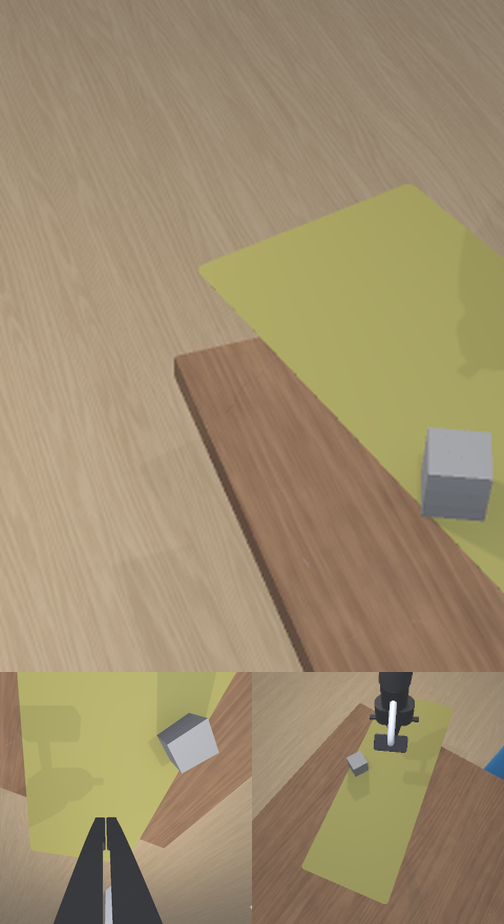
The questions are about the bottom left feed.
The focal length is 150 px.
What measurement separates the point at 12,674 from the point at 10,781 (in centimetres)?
15.6

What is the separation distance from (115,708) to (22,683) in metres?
0.118

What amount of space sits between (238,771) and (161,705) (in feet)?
0.591

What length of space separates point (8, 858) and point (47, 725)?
1.707 metres

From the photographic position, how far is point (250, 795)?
3.784 ft

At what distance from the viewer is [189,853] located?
152.0cm

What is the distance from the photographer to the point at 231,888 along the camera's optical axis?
6.697ft

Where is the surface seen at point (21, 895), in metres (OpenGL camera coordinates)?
(-1.391, -1.301, -1.834)

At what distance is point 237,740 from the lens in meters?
0.245

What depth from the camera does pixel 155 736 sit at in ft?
0.745

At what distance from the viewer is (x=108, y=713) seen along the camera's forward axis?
20.2 cm

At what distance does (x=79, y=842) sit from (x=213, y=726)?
34.0cm

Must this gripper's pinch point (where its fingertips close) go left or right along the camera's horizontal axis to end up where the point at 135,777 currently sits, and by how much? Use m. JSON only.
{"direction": "right", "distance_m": 0.030}

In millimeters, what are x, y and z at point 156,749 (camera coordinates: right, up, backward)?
(46, 75, -239)

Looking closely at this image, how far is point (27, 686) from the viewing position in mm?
173

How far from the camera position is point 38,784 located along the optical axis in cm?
25.1

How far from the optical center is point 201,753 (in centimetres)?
19.9

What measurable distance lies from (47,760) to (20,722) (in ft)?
0.200

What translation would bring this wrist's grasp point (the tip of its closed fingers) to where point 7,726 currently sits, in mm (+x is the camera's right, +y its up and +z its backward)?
(-155, 118, -92)

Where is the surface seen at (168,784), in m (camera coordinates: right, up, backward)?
(0.075, 0.025, -0.279)
